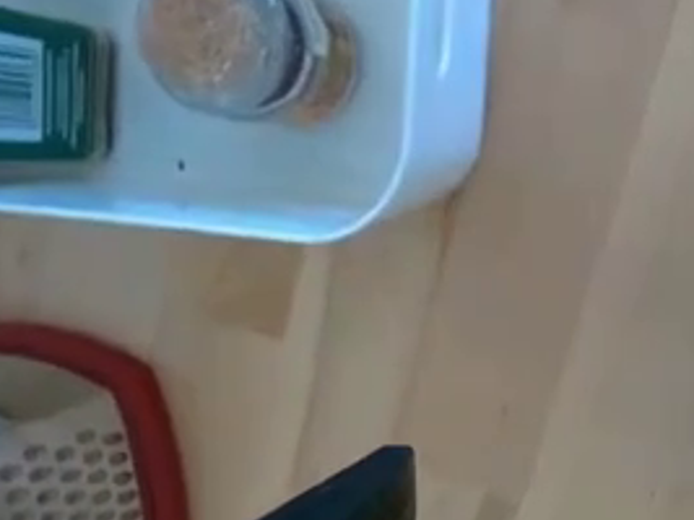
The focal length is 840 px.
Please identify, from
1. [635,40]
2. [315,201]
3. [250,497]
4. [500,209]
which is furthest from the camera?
[250,497]

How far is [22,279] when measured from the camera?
0.34 meters

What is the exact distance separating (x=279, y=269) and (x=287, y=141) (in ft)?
0.14

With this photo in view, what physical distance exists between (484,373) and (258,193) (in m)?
0.10

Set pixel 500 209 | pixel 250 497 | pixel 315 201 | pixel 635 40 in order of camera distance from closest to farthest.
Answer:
pixel 635 40
pixel 500 209
pixel 315 201
pixel 250 497

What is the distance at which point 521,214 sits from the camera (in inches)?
10.17

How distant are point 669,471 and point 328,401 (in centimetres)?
11.5

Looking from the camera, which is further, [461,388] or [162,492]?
[162,492]

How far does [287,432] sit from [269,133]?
3.94 inches

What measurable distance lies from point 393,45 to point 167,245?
0.10m

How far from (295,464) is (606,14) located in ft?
0.59

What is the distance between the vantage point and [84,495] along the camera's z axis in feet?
0.97

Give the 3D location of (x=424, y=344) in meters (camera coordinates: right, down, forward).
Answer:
(0.026, 0.028, 0.274)

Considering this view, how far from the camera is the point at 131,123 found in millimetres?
307

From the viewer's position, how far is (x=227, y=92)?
0.742ft

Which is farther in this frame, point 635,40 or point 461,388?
point 461,388

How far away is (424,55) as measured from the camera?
191 mm

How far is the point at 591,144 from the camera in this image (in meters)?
0.25

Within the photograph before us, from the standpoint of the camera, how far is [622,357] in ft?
0.81

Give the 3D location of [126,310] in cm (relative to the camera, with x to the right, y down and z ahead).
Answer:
(-7.5, 1.9, 31.9)

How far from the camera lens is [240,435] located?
30.5 centimetres

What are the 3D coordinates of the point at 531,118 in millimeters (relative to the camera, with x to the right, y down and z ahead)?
(56, -43, 255)

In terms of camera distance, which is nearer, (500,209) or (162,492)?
(500,209)
